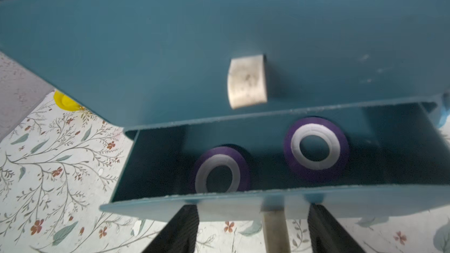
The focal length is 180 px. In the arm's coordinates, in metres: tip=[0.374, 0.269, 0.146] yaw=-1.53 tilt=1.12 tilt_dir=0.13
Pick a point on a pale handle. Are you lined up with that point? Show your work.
Pale handle: at (275, 234)
Where the gripper would land if lowered straight down: (258, 221)
Offset right in the picture ≈ 0.010 m
Offset up in the picture ≈ -0.006 m
Picture right, in the arm's axes = (cos(yaw), sin(yaw)) = (cos(-1.53), sin(-1.53)) = (0.041, -0.999)
Picture up, in the arm's axes = (-sin(yaw), cos(yaw)) = (0.999, 0.041)
Move = offset right × picture right + offset up × picture up = 0.010 × (0.041, -0.999) + (-0.006) × (0.999, 0.041) = (-0.006, -0.010) m
Goal = tip + move = (0.374, 0.269) + (-0.006, -0.010) = (0.368, 0.259) m
Distance to move = √((-0.006)² + (-0.010)²) = 0.012 m
Lined up (within 0.02 m)? 0.012 < 0.02, so yes
